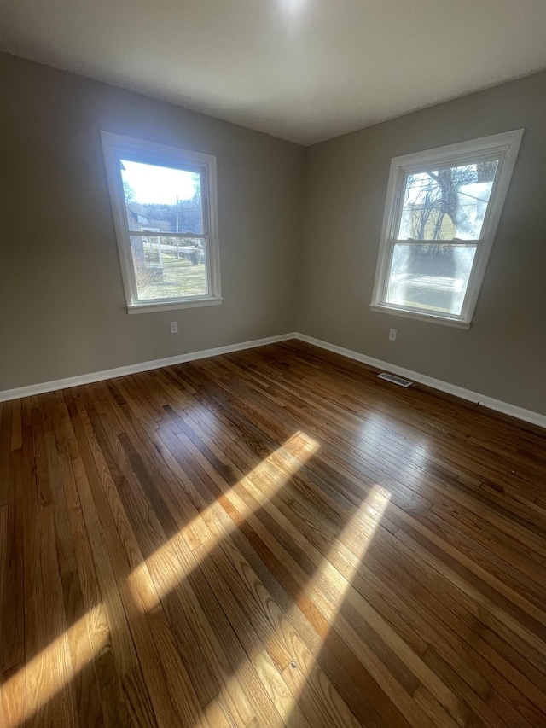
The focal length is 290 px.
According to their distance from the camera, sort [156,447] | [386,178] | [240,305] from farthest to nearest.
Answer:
[240,305], [386,178], [156,447]

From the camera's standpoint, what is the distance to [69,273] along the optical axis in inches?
102

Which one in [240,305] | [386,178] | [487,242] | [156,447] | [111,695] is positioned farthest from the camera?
[240,305]

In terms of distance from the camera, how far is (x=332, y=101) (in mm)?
2564

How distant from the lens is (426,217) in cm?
282

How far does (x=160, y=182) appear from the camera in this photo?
2.89 meters

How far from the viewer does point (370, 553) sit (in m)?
1.36

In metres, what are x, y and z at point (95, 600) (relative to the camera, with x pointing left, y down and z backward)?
(0.70, 0.93, -1.15)

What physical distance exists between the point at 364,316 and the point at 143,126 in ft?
9.39

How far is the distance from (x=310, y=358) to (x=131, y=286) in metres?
2.18

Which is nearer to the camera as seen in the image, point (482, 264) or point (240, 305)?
point (482, 264)

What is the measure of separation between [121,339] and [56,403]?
0.82m

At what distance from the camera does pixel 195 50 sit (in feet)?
6.38

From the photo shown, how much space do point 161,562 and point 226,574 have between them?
30 centimetres

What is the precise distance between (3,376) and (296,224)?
11.8 feet

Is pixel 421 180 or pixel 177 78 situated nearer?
pixel 177 78

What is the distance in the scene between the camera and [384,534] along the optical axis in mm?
1455

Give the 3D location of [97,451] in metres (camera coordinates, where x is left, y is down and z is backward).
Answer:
(1.18, 0.58, -1.97)

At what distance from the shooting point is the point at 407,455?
2033 millimetres

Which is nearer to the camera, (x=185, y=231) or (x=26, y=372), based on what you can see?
(x=26, y=372)

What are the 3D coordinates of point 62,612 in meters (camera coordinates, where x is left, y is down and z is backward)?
(0.79, 0.94, -1.11)

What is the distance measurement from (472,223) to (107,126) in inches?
125

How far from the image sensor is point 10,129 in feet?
7.00
